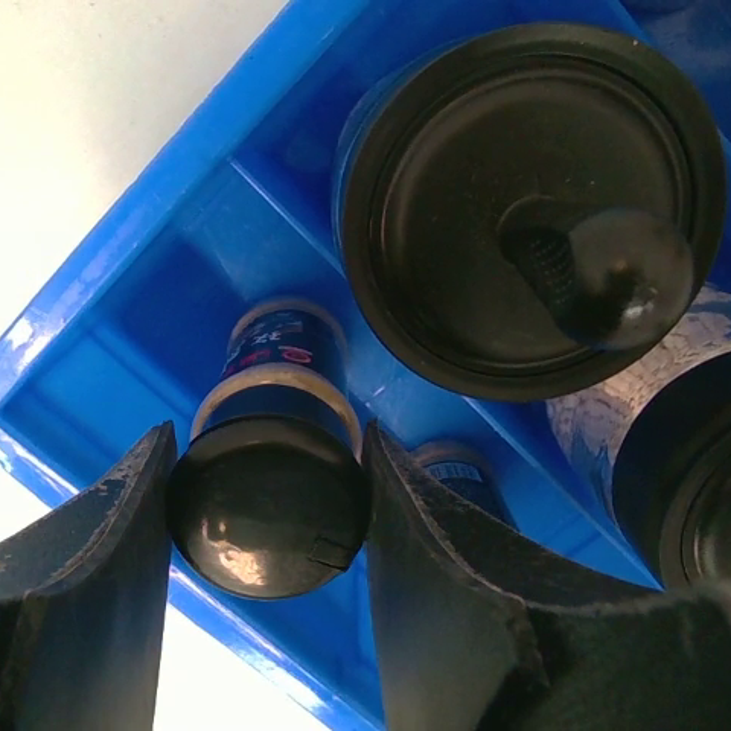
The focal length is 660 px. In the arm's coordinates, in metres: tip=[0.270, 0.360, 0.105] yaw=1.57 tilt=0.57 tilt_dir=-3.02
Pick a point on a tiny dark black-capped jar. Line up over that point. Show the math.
Tiny dark black-capped jar: at (270, 495)
Where the gripper would land: (270, 440)
Gap right in the picture ≈ 0.002 m
Gap up in the picture ≈ 0.002 m
Picture right, in the arm's axes = (cos(yaw), sin(yaw)) = (cos(1.57), sin(1.57)) = (0.001, 1.000)
Picture up, in the arm's axes = (-sin(yaw), cos(yaw)) = (-1.000, 0.001)
Move = gap right × picture right + gap up × picture up = 0.002 × (0.001, 1.000) + 0.002 × (-1.000, 0.001) = (-0.002, 0.002) m
Target = tip + move = (0.270, 0.360) + (-0.002, 0.002) = (0.268, 0.362) m
Distance to move = √((-0.002)² + 0.002²) = 0.003 m
Lined up to begin with (within 0.02 m)? 0.003 < 0.02, so yes
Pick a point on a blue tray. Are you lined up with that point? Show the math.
Blue tray: at (212, 239)
Where the gripper would land: (270, 440)
Gap right in the picture ≈ -0.027 m
Gap up in the picture ≈ 0.033 m
Picture right, in the arm's axes = (cos(yaw), sin(yaw)) = (cos(1.57), sin(1.57)) = (0.001, 1.000)
Picture up, in the arm's axes = (-sin(yaw), cos(yaw)) = (-1.000, 0.001)
Move = gap right × picture right + gap up × picture up = -0.027 × (0.001, 1.000) + 0.033 × (-1.000, 0.001) = (-0.033, -0.027) m
Target = tip + move = (0.270, 0.360) + (-0.033, -0.027) = (0.237, 0.333) m
Distance to move = √((-0.033)² + (-0.027)²) = 0.043 m
Lined up (within 0.02 m)? 0.043 ≥ 0.02, so no
